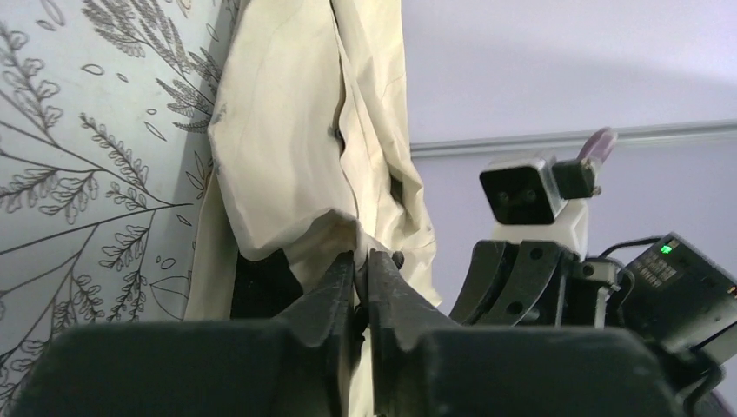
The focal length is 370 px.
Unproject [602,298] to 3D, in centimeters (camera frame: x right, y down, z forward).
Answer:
(11.8, 4.4, 18.8)

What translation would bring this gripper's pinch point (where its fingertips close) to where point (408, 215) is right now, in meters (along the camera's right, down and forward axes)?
(0.054, -0.014, 0.354)

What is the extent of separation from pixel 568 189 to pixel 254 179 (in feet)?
0.569

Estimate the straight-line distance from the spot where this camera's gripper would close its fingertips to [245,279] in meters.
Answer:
0.055

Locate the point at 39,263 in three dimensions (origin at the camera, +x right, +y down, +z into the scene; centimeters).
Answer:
(-7.4, 1.1, 8.2)

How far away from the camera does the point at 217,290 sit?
145 millimetres

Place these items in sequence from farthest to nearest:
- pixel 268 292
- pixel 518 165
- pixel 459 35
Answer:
pixel 459 35, pixel 518 165, pixel 268 292

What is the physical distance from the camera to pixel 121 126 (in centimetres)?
10.5

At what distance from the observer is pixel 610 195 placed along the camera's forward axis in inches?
31.99

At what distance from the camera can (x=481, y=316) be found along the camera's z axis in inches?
7.35

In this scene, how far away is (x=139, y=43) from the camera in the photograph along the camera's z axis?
11.2 cm

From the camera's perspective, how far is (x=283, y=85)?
20.4 cm

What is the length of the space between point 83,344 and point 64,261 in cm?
7.4

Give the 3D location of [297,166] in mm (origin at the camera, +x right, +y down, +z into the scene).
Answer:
(-42, -26, 213)

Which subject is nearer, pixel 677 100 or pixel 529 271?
pixel 529 271

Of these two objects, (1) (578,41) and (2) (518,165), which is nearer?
(2) (518,165)

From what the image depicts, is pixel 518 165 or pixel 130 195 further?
pixel 518 165

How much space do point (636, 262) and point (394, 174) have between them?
285mm

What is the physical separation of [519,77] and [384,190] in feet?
1.234

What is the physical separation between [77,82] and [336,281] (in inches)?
3.28

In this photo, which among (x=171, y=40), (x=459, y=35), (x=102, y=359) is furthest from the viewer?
(x=459, y=35)

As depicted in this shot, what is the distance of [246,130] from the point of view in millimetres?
165

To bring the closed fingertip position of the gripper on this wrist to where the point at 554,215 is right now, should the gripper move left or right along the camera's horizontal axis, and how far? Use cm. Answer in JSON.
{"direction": "right", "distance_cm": 11.0}

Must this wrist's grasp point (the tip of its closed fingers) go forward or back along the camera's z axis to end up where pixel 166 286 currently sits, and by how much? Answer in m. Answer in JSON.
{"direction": "back", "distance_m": 0.031}

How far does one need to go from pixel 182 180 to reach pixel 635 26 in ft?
2.096

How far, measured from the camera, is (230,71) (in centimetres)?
15.6

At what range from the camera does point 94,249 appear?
0.095 metres
